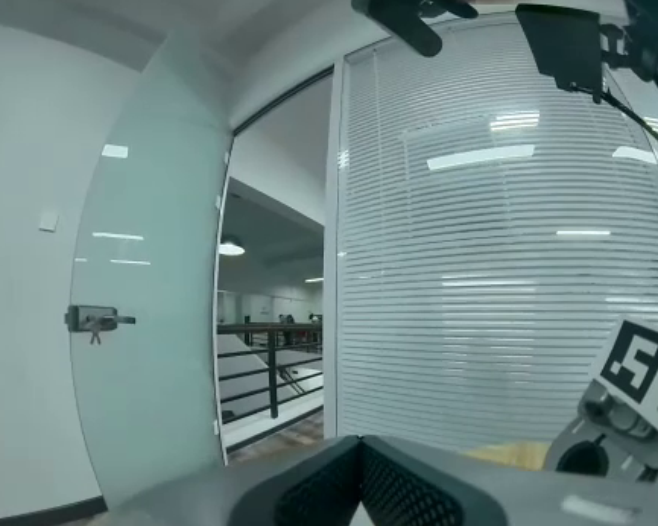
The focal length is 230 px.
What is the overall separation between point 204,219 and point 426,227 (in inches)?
44.84

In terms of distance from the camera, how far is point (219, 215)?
4.534ft

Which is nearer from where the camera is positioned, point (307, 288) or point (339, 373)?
point (339, 373)

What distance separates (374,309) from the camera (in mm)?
683

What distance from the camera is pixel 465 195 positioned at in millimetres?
612

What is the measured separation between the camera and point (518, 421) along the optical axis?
0.38 metres

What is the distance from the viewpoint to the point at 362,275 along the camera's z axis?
730mm

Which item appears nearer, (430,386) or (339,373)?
(430,386)

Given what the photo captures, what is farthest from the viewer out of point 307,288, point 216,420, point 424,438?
point 307,288

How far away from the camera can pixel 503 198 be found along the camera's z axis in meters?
0.55

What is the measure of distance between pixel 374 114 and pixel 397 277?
663 mm

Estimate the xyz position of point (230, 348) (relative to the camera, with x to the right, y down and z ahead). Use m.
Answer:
(-0.785, 0.642, 1.636)

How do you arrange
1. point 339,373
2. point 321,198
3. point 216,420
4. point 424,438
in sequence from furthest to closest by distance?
point 321,198, point 216,420, point 339,373, point 424,438

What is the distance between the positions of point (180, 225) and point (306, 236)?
1.96 metres

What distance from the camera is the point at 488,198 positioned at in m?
0.57

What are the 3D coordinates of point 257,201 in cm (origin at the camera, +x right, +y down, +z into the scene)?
(-63.9, -56.5, 207.0)

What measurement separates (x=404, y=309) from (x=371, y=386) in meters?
0.26

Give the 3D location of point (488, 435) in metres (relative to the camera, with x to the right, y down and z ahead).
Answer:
(0.430, 0.442, 0.413)

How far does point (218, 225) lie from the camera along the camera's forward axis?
1360 millimetres

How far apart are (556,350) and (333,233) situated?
2.485ft

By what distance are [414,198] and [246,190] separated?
159.2 centimetres

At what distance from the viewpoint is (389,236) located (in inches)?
28.08

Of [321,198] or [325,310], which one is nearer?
[325,310]
